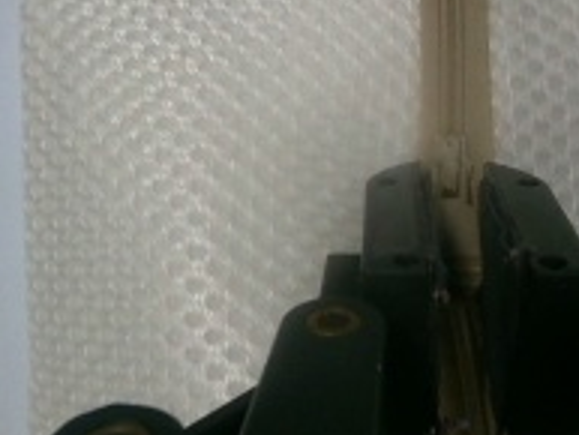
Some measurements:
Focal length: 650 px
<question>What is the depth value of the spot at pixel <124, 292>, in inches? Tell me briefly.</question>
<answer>Estimated at 5.0 inches.</answer>
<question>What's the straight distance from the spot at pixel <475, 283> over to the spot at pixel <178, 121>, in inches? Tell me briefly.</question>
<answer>About 2.5 inches.</answer>
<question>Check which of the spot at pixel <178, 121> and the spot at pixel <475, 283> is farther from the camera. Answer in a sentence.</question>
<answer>I think the spot at pixel <178, 121>.</answer>
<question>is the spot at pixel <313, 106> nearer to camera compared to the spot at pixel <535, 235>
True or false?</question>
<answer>False.</answer>
